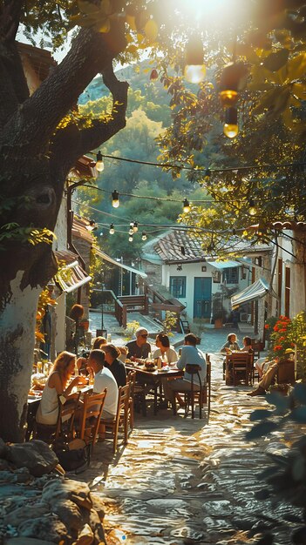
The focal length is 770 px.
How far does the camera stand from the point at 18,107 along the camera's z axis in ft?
27.7

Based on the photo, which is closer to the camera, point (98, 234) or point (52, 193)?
point (52, 193)

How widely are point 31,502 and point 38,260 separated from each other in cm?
324

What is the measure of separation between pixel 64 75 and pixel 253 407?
8.33m

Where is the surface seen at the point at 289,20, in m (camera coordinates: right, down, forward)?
(0.52, -0.95, 2.92)

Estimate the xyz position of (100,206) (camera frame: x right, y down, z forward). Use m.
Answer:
(-4.73, -5.96, 70.06)

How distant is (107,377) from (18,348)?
2.05 meters

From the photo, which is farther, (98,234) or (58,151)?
(98,234)

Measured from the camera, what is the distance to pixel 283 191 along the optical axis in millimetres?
17219

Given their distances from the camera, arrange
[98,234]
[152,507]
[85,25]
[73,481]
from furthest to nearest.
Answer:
[98,234], [152,507], [73,481], [85,25]

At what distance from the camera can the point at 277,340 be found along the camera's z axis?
1814 centimetres

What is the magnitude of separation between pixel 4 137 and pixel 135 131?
217 ft

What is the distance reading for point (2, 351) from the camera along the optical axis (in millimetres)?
8398

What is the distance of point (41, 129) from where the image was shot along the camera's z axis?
8312 millimetres

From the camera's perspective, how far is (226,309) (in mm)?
45156

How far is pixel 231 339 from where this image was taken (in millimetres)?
19859

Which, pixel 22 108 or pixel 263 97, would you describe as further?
pixel 22 108

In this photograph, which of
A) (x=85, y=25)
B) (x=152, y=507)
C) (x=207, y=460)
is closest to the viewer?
(x=85, y=25)

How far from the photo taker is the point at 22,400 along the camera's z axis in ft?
28.2

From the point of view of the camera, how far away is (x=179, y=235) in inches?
1807

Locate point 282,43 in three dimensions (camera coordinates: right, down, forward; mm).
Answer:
(530, -938, 3160)

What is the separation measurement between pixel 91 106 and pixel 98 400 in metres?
54.4

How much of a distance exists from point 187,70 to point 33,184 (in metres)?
4.64
